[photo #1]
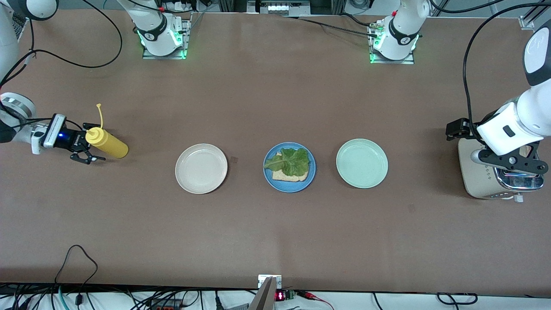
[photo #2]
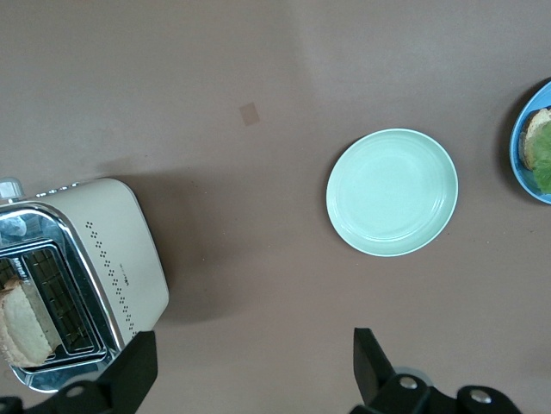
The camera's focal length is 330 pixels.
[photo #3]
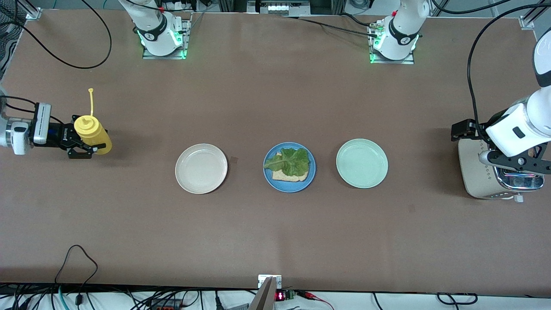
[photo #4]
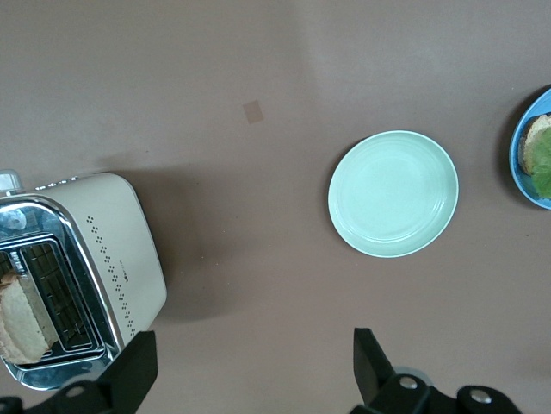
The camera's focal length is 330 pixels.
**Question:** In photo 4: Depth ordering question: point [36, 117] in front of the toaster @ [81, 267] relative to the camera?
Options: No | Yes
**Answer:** No

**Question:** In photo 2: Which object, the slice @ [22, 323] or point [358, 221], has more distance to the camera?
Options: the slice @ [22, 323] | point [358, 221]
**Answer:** point [358, 221]

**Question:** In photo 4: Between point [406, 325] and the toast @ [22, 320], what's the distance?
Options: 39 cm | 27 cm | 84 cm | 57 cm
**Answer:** 57 cm

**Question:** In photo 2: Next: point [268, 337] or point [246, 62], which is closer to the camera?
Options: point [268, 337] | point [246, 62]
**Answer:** point [246, 62]

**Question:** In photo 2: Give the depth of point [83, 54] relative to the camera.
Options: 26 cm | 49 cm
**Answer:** 49 cm

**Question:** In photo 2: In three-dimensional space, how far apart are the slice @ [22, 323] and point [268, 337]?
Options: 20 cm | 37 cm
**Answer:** 37 cm

